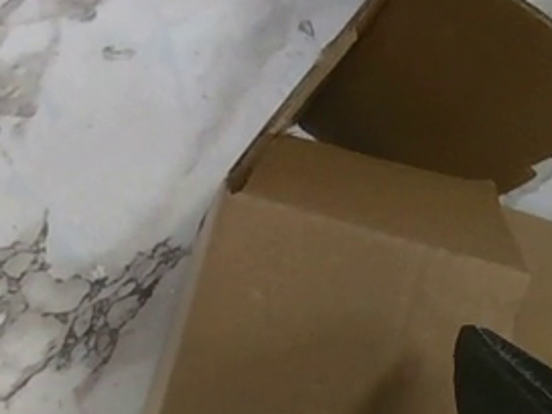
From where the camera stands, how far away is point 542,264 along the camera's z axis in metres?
0.369

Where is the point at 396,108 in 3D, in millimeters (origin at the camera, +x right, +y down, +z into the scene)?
(30, -24, 221)

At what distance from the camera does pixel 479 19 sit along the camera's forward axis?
191 millimetres

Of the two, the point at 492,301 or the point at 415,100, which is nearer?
the point at 492,301

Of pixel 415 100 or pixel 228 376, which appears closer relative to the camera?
pixel 228 376

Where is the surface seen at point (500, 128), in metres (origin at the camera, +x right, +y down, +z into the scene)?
(0.055, -0.019, 0.217)

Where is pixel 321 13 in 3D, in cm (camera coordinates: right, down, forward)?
(1.9, -8.1, 37.3)

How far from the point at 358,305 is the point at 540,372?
47 mm

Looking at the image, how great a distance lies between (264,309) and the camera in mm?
161

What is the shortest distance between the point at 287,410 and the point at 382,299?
1.06 inches

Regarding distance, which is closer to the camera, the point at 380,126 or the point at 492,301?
the point at 492,301

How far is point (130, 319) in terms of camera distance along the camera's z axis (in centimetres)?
34.2

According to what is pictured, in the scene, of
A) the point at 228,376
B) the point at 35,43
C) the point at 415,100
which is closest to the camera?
the point at 228,376

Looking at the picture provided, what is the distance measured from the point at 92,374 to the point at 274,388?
193 millimetres

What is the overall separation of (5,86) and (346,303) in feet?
0.746

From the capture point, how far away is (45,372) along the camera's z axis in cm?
33.4

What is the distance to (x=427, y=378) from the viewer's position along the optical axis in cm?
16.3

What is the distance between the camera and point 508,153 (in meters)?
0.224

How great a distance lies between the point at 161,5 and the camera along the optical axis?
1.182 ft

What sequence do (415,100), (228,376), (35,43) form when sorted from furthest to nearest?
(35,43)
(415,100)
(228,376)

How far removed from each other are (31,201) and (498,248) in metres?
0.218

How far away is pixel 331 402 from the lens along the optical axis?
0.528 ft

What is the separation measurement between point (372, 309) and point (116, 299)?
0.198 m
